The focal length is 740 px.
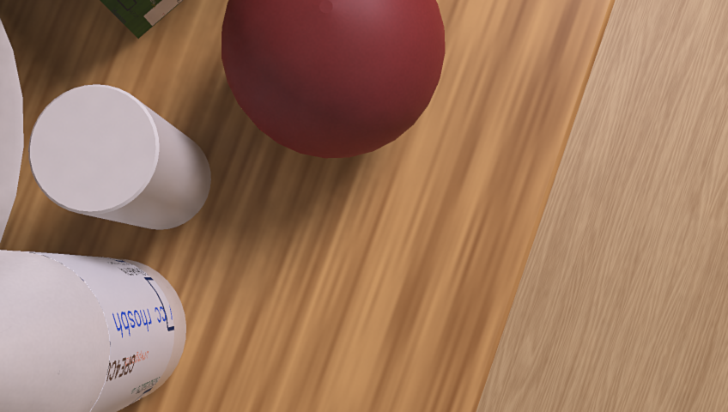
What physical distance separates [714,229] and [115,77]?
0.998 meters

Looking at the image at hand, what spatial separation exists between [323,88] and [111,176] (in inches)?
2.34

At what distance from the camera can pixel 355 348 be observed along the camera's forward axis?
0.246 meters

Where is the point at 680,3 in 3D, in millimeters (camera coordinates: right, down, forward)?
(468, -299, 1091)

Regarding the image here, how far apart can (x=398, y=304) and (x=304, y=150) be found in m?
0.065

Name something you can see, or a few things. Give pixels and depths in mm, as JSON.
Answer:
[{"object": "ball", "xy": [333, 69], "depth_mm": 191}]

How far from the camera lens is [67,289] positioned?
0.166m

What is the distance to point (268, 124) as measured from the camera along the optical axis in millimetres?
209

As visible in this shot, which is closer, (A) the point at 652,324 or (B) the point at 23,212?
(B) the point at 23,212

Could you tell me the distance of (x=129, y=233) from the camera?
251 mm

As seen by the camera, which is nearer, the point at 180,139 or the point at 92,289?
the point at 92,289

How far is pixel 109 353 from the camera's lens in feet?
0.579

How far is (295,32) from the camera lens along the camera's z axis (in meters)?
0.190

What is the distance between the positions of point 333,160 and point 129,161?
8.0 cm

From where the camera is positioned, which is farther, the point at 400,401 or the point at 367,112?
the point at 400,401

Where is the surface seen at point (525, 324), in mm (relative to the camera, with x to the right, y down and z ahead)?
(230, 168, 1050)

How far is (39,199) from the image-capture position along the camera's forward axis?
0.253 meters

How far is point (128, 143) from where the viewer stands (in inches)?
7.54
